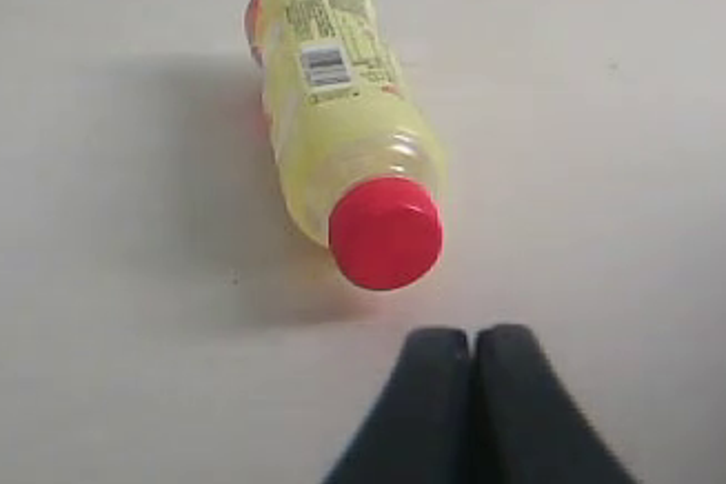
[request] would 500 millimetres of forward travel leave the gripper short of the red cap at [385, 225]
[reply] Nope
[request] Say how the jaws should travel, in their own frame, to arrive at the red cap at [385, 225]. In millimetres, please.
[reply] Move the gripper 24 millimetres to the left, 95 millimetres down and 234 millimetres forward.
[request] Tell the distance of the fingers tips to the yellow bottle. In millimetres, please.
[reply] roughly 269 millimetres
